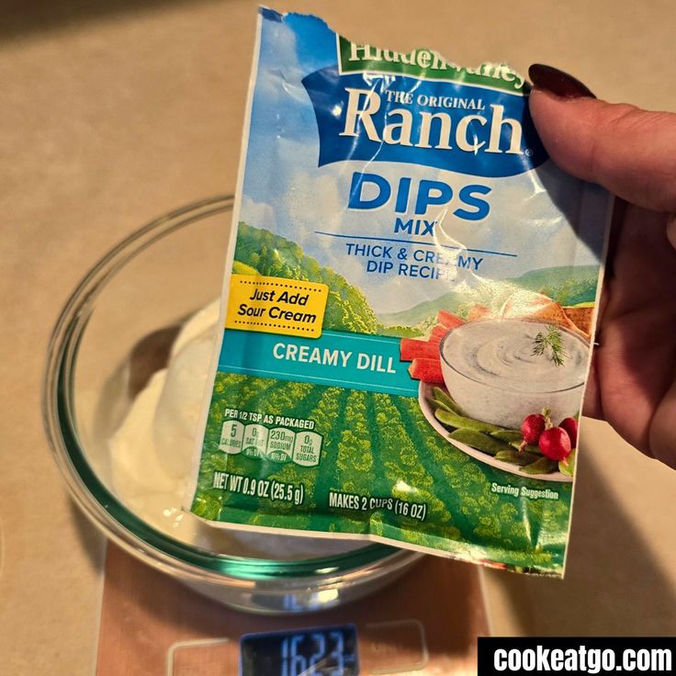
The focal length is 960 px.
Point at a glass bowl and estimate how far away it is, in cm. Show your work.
Location: (113, 384)
Opposite edges: (98, 263), (267, 612)
Size in pixels = sqrt((267 - 98)^2 + (612 - 263)^2) = 388 px
Real size: about 14.6 cm
Distance from the camera = focal length * real size / size in pixels = 960 * 14.6 / 388 = 36.1 cm
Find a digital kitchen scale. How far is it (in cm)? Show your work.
Location: (289, 643)
Opposite edges: (102, 629), (485, 626)
Size in pixels = sqrt((485 - 102)^2 + (629 - 626)^2) = 383 px
Real size: about 13.4 cm
Distance from the camera = focal length * real size / size in pixels = 960 * 13.4 / 383 = 33.6 cm
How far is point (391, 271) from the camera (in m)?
0.301
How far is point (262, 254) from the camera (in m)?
0.303
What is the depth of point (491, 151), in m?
0.304
